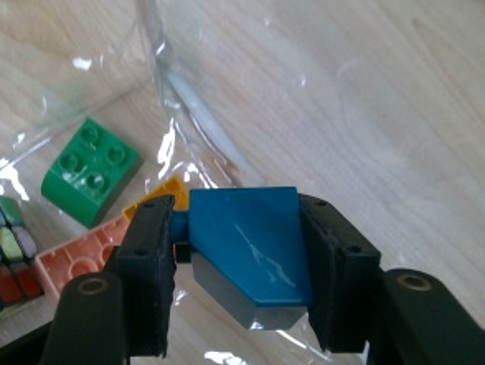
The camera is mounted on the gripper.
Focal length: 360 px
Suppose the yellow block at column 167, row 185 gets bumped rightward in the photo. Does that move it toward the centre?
yes
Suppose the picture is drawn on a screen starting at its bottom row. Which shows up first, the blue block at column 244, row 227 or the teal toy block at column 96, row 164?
the blue block
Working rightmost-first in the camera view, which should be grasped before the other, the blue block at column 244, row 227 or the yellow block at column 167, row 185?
the blue block
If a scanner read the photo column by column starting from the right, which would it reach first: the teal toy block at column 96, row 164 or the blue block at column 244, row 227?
the blue block
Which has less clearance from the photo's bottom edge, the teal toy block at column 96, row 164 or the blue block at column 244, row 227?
the blue block
